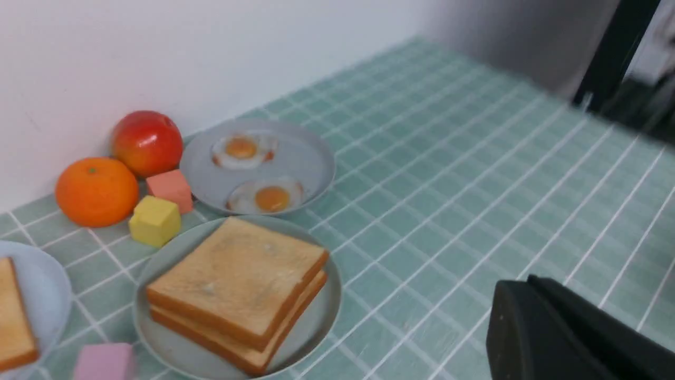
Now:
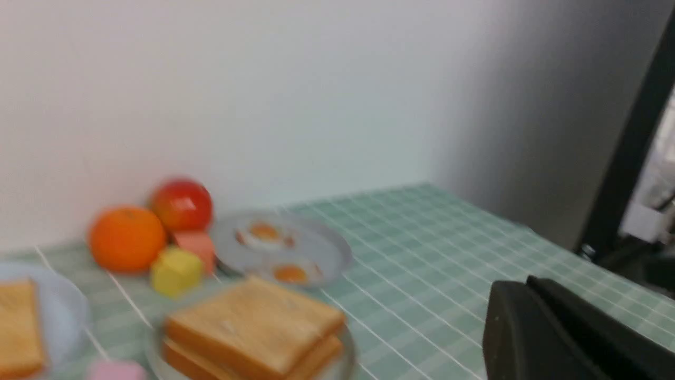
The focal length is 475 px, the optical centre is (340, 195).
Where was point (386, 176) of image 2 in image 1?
[371, 44]
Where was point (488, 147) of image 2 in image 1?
out of view
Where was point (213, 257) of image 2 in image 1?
[190, 195]
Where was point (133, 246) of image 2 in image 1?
[103, 201]
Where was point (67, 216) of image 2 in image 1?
[31, 173]
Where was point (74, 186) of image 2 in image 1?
[26, 143]
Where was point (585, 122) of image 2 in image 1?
out of view
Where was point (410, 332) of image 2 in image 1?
[398, 243]
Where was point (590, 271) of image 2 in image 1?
[593, 128]
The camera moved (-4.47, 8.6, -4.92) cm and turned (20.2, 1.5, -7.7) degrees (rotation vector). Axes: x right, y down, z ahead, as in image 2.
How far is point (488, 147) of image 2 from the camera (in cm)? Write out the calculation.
Same point in image 1: out of view, so can't triangulate
Depth ~ 117.5 cm
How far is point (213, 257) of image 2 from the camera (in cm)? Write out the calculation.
Same point in image 1: (190, 195)
Lens distortion: small
Corrected for the turn = (190, 195) rotated by (-20.2, -1.5, 7.7) degrees = (157, 347)
Shift in y = 347 - 257 = 90 px
Pixels from centre = 347 - 195 = 152 px
Depth = (focal length * move down - pixels from centre * move ahead) / shift = (475 * 8.6 - 152 * (-4.92)) / 90 = (4085 - (-747.84)) / 90 = 4832.84 / 90 = 53.7 cm
